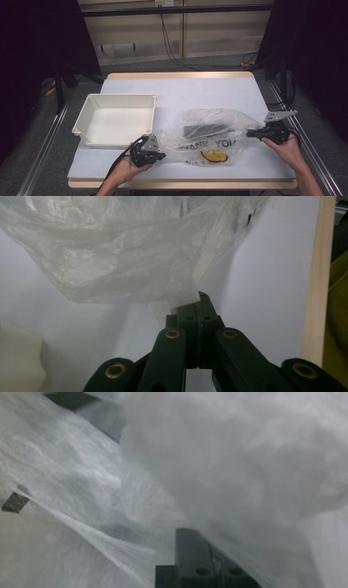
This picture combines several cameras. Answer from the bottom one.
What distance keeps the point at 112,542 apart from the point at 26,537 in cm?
4.0

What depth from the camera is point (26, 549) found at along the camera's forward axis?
15.3cm

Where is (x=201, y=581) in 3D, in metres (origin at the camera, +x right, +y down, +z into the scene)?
(0.006, 0.021, 0.079)

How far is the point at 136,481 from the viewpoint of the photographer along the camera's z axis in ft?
0.534

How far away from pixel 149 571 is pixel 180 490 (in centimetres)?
4.0

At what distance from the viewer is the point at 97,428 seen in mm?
176

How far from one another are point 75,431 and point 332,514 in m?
0.127

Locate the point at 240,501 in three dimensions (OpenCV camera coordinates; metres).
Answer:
(0.029, 0.005, 0.152)

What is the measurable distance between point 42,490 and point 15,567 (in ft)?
0.119

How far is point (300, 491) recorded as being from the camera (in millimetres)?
154

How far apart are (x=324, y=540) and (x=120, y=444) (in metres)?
0.103

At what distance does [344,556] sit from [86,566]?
0.357ft

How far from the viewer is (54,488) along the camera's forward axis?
0.161 meters

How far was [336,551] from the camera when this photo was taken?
14.6 centimetres

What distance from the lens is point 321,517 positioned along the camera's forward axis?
158 millimetres

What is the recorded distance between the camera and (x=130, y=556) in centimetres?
14.4

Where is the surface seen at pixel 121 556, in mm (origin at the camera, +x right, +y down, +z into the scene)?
(-22, 28, 145)

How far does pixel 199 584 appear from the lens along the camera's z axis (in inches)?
3.12
